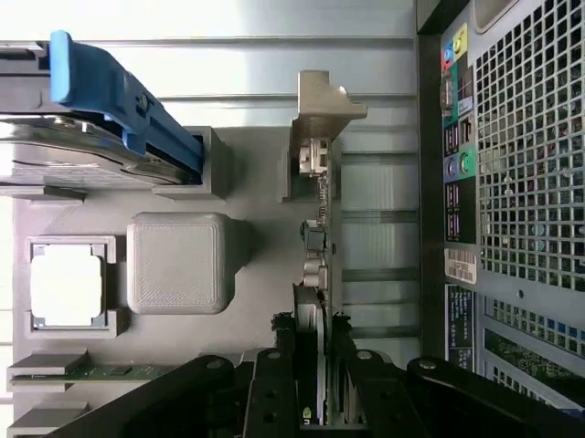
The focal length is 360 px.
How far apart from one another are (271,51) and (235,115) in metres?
0.050

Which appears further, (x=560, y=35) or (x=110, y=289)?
(x=110, y=289)

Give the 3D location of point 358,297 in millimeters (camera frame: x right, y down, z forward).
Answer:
(46, 51, 247)

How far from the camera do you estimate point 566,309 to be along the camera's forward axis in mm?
132

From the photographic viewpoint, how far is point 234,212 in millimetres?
240

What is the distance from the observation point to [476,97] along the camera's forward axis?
0.620 ft

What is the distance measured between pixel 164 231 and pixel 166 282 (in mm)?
14

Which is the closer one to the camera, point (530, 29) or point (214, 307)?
point (214, 307)

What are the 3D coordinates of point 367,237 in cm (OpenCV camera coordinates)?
(5.2, 1.0, 24.7)

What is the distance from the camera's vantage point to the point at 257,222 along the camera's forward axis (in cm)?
24.0

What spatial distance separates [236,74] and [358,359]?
0.679 ft

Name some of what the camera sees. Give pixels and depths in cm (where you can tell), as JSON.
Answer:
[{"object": "holder tray", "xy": [247, 182], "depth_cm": 24.0}, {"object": "gpu", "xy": [316, 246]}, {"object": "blue clip", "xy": [119, 90], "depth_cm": 9.4}]

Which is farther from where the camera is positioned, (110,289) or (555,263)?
(110,289)

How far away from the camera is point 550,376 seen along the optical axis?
0.153 m

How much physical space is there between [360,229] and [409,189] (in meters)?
0.043

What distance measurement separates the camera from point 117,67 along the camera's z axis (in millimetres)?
92

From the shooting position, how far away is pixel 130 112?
10.3 centimetres

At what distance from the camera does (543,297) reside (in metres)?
0.143
